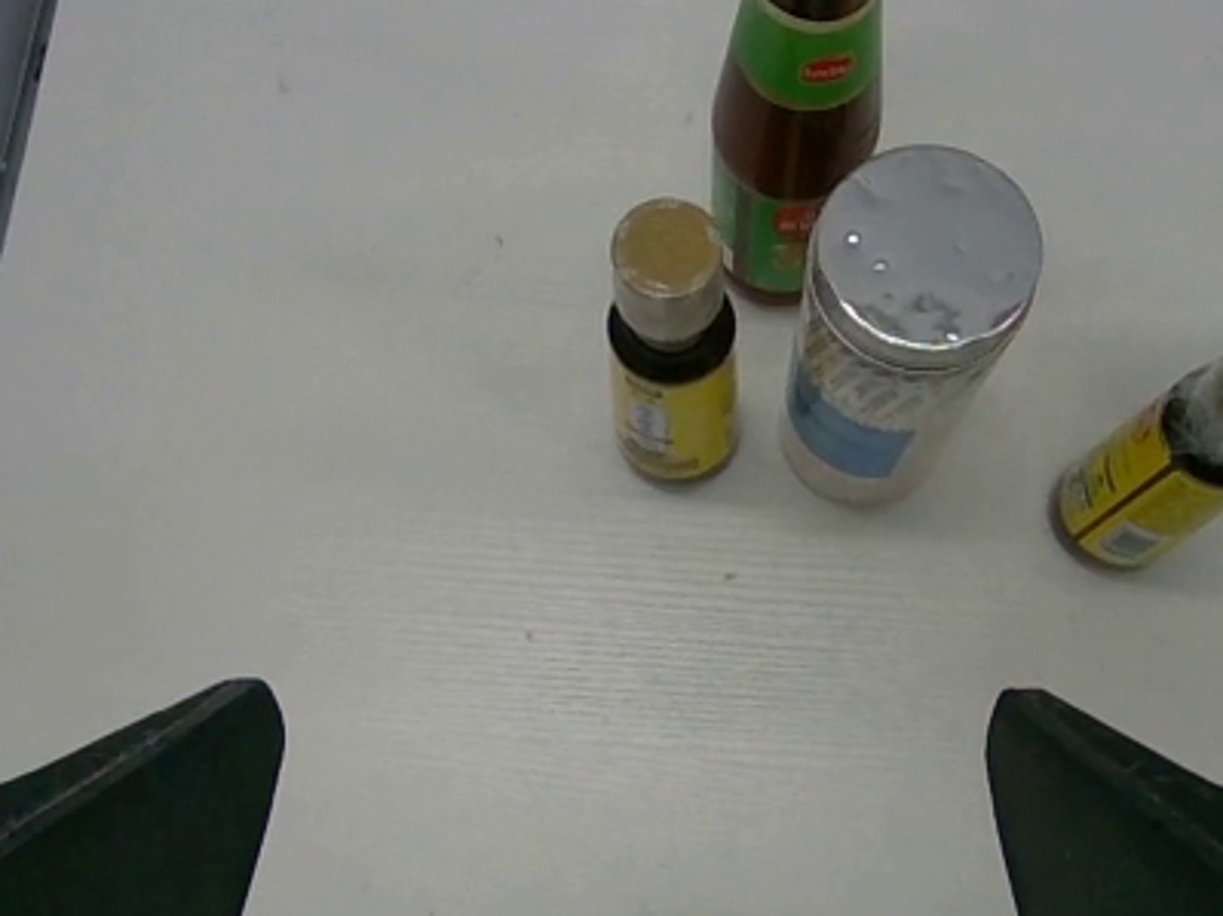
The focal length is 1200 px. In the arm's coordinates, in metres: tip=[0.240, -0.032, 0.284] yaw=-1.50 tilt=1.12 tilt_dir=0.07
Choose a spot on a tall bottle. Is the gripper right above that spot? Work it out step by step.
Tall bottle: pixel (795, 121)
Going straight down, the gripper lands at: (660, 805)
Gap right in the image ≈ 0.037 m
Gap up in the image ≈ 0.183 m
Image right, in the arm's axes = (cos(yaw), sin(yaw)) = (cos(-1.50), sin(-1.50)) = (0.071, -0.997)
Image up, in the arm's axes = (-sin(yaw), cos(yaw)) = (0.997, 0.071)
Move = gap right * image right + gap up * image up = 0.037 * (0.071, -0.997) + 0.183 * (0.997, 0.071) = (0.185, -0.024) m
New position = tip + move = (0.240, -0.032) + (0.185, -0.024) = (0.425, -0.056) m
Distance to move = sqrt(0.185^2 + (-0.024)^2) = 0.187 m
Lined up (within 0.02 m)? 0.187 >= 0.02, so no
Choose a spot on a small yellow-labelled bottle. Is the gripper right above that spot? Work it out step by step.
Small yellow-labelled bottle: pixel (672, 323)
Going straight down, the gripper lands at: (660, 805)
Gap right in the image ≈ 0.004 m
Gap up in the image ≈ 0.115 m
Image right, in the arm's axes = (cos(yaw), sin(yaw)) = (cos(-1.50), sin(-1.50)) = (0.071, -0.997)
Image up, in the arm's axes = (-sin(yaw), cos(yaw)) = (0.997, 0.071)
Move = gap right * image right + gap up * image up = 0.004 * (0.071, -0.997) + 0.115 * (0.997, 0.071) = (0.115, 0.004) m
New position = tip + move = (0.240, -0.032) + (0.115, 0.004) = (0.355, -0.028) m
Distance to move = sqrt(0.115^2 + 0.004^2) = 0.115 m
Lined up (within 0.02 m)? 0.115 >= 0.02, so no
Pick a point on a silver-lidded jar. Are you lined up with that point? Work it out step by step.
Silver-lidded jar: pixel (924, 261)
Going straight down, the gripper lands at: (660, 805)
Gap right in the image ≈ 0.065 m
Gap up in the image ≈ 0.125 m
Image right, in the arm's axes = (cos(yaw), sin(yaw)) = (cos(-1.50), sin(-1.50)) = (0.071, -0.997)
Image up, in the arm's axes = (-sin(yaw), cos(yaw)) = (0.997, 0.071)
Move = gap right * image right + gap up * image up = 0.065 * (0.071, -0.997) + 0.125 * (0.997, 0.071) = (0.129, -0.056) m
New position = tip + move = (0.240, -0.032) + (0.129, -0.056) = (0.369, -0.088) m
Distance to move = sqrt(0.129^2 + (-0.056)^2) = 0.141 m
Lined up (within 0.02 m)? 0.141 >= 0.02, so no
